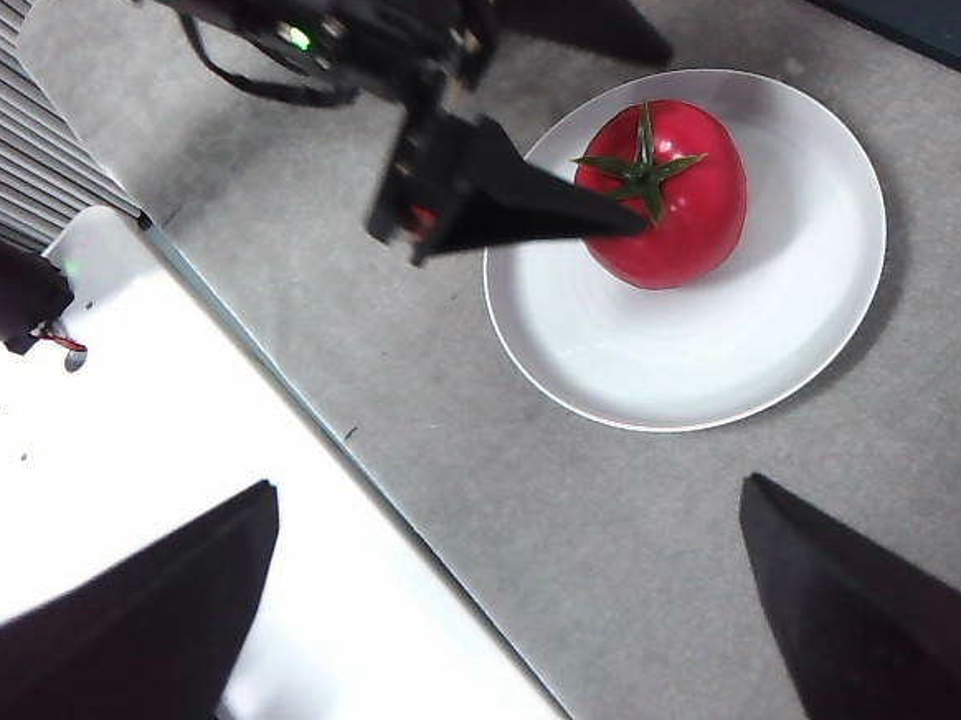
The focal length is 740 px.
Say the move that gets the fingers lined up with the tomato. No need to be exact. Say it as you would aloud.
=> right: six centimetres, then up: two centimetres
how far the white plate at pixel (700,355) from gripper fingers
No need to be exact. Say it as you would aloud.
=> twenty-four centimetres
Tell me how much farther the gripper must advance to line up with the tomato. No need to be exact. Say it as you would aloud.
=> twenty-one centimetres
